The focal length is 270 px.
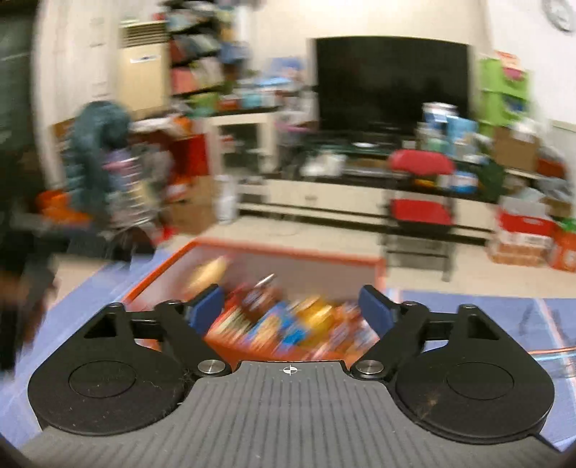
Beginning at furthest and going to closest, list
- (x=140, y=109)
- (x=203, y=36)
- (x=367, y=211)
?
(x=140, y=109) > (x=203, y=36) > (x=367, y=211)

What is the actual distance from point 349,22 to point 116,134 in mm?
1729

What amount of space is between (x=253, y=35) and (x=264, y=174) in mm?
1286

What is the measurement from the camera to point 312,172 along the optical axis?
1.489 m

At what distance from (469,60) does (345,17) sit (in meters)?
0.968

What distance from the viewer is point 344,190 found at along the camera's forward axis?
55.87 inches

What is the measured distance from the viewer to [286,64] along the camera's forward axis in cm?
182.0

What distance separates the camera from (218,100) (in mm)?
1635

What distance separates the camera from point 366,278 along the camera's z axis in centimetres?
34.5

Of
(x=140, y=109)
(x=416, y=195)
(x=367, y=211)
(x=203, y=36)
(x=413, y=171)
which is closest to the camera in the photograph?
(x=413, y=171)

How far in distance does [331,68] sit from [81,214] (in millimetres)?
1730

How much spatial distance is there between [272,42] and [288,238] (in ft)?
5.195

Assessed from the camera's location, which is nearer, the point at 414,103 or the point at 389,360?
the point at 389,360

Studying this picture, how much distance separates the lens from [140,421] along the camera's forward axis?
0.037 m

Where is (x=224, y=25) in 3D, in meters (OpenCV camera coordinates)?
(-0.541, -1.550, 1.589)

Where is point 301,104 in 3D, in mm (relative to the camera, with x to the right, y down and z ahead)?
(50, -835, 1718)

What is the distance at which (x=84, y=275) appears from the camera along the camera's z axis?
3.742 ft

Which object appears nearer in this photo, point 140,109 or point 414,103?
point 414,103

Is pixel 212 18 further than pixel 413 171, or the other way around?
pixel 212 18

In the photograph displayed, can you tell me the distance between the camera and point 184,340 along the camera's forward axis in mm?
69

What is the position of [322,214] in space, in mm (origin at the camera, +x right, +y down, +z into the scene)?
(160, -73, 1523)

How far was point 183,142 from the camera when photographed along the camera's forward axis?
1616 millimetres

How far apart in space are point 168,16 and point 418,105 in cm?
215.1
